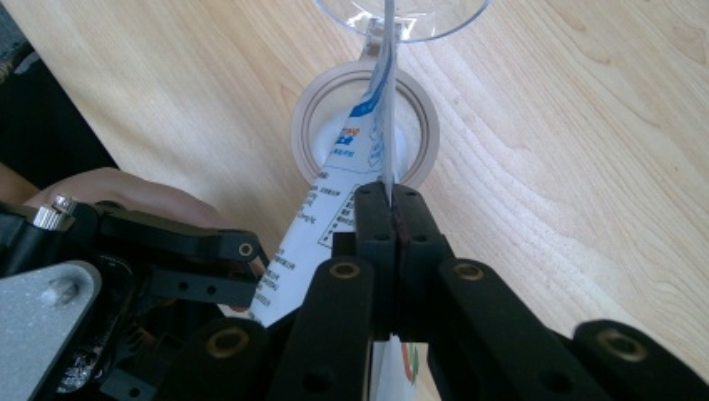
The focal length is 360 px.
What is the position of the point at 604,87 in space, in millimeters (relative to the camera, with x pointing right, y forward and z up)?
(200, 287, 90)

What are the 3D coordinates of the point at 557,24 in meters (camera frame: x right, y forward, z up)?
(0.163, 0.289, 0.141)

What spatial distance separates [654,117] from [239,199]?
0.334m

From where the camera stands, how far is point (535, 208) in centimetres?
28.3

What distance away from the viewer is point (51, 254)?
0.115 meters

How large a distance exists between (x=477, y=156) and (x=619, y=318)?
16.8cm

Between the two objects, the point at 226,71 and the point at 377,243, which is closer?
the point at 377,243

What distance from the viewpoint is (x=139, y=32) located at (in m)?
0.285

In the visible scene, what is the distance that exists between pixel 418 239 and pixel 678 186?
31.6cm

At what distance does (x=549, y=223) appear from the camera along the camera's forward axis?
28.3 cm

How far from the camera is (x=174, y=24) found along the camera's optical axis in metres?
0.286

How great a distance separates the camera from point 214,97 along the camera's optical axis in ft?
0.931

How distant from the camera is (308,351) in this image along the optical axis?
52 millimetres

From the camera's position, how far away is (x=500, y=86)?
28.6 cm

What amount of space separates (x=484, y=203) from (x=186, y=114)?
0.795 feet

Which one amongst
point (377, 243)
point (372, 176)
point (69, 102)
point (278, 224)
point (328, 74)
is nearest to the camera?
point (377, 243)

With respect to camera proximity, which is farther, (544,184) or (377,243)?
(544,184)
